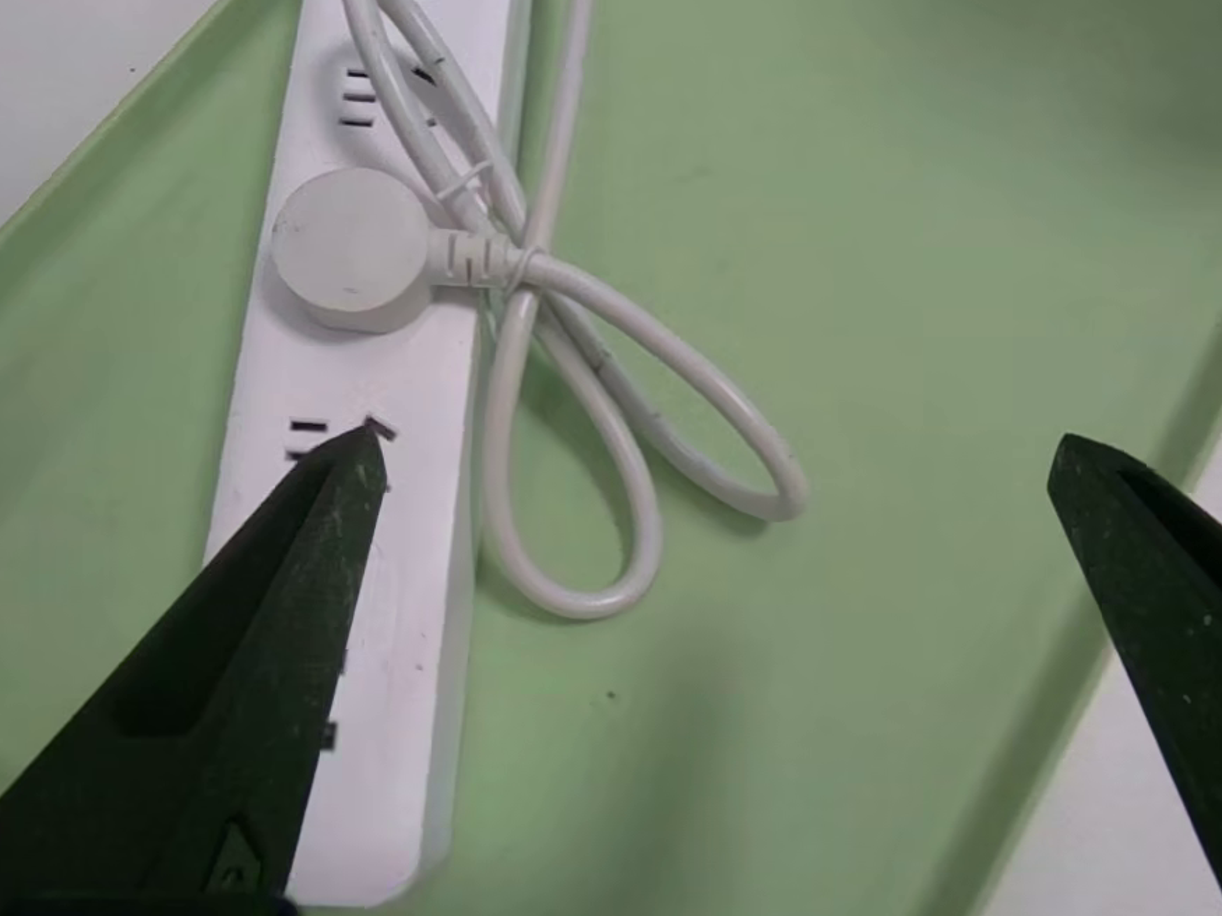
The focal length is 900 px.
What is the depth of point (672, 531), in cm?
21.1
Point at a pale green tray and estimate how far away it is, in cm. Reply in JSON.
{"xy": [955, 193], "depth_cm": 23.6}
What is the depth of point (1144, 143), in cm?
24.1
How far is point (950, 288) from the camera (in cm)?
22.8
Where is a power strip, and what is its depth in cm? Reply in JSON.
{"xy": [323, 379], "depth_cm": 18.5}
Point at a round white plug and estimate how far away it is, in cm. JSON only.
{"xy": [354, 225], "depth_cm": 17.7}
